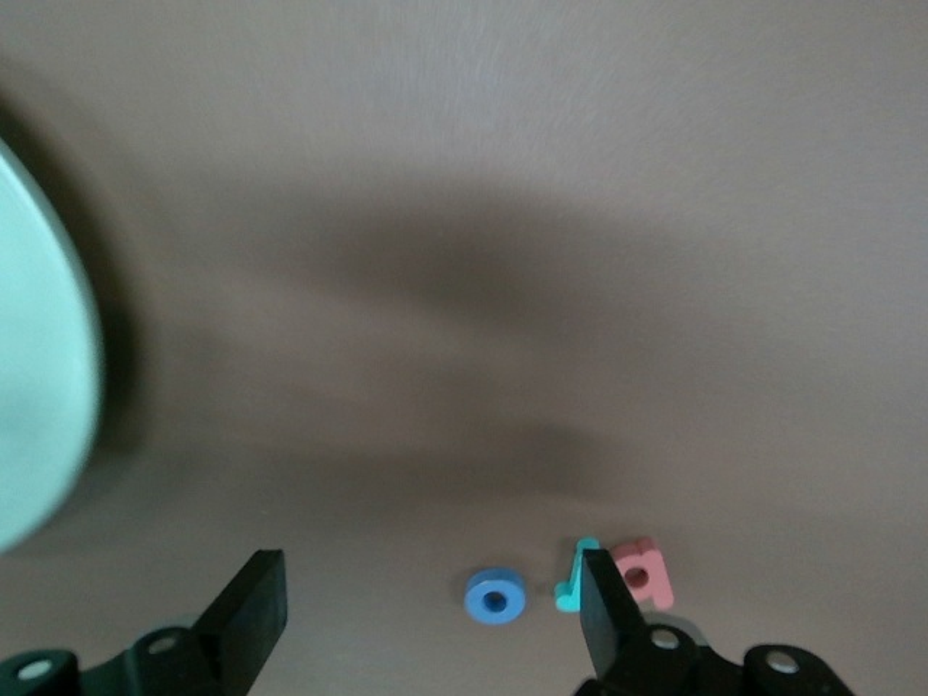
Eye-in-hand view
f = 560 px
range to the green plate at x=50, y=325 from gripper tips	6in
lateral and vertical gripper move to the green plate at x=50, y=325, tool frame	5in to the left, then 3in up
